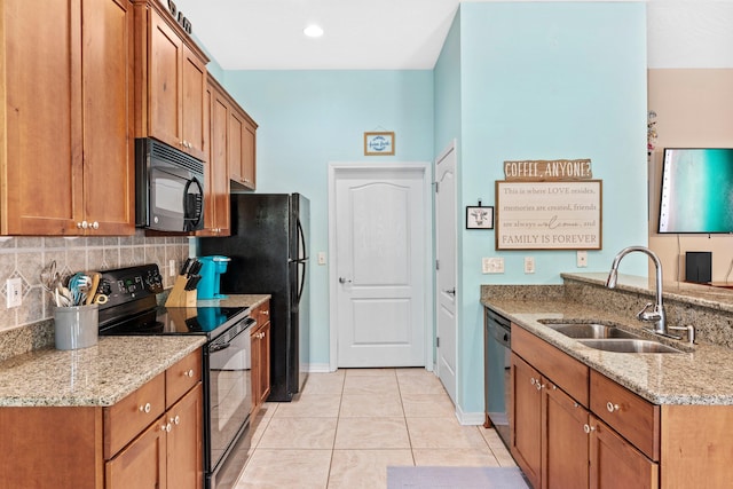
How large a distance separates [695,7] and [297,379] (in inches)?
155

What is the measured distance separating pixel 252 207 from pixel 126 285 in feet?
3.81

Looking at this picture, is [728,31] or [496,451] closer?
[496,451]

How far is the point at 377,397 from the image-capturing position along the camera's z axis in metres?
3.50

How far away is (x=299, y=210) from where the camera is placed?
3.40 metres

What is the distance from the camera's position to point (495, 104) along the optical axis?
9.75 feet

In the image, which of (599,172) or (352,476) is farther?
(599,172)

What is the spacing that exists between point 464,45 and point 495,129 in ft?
2.05

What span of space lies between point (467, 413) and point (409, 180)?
2225 mm

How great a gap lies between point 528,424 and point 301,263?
209 centimetres

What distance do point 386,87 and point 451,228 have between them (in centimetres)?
165

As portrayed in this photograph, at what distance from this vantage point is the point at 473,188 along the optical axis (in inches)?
117

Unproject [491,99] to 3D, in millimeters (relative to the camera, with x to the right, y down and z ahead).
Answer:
(872, -1012, 2971)

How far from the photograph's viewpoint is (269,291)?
3.32 meters

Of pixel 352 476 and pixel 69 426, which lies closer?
pixel 69 426

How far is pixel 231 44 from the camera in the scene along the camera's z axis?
3572 mm

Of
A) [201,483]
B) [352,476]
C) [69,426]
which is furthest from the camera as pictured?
[352,476]

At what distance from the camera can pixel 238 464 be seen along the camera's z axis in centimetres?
246

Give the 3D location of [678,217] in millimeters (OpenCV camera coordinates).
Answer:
(2618, -231, 3582)

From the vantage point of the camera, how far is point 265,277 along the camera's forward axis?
331 centimetres

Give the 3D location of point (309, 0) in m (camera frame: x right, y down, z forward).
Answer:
(-0.39, -1.67, 2.92)

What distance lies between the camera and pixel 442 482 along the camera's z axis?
2295 millimetres

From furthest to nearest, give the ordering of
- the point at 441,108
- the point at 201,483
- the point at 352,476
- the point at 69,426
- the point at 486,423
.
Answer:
the point at 441,108
the point at 486,423
the point at 352,476
the point at 201,483
the point at 69,426
